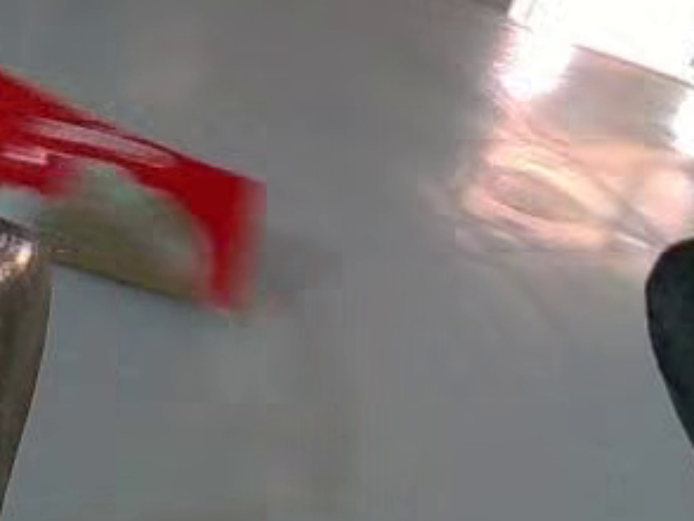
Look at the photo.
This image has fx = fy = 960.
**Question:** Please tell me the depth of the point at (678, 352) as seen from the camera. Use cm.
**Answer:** 10.2

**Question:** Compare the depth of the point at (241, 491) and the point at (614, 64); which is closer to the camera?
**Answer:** point at (241, 491)

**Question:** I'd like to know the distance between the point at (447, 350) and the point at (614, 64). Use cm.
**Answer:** 52.5

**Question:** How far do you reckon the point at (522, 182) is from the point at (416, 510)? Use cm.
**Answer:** 26.6

